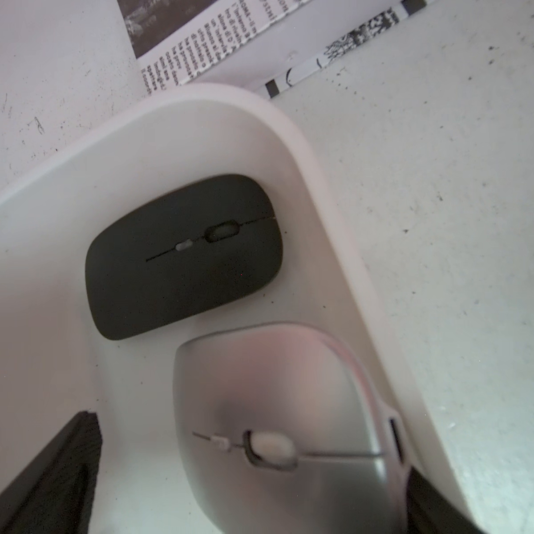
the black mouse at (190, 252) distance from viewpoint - 0.139 m
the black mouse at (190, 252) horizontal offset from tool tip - Left by 0.018 m
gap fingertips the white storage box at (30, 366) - 0.111 m
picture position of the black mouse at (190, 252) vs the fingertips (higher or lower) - Higher
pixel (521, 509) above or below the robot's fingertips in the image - Below
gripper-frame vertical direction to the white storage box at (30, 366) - Down
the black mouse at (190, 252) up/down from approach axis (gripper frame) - Up by 0.029 m
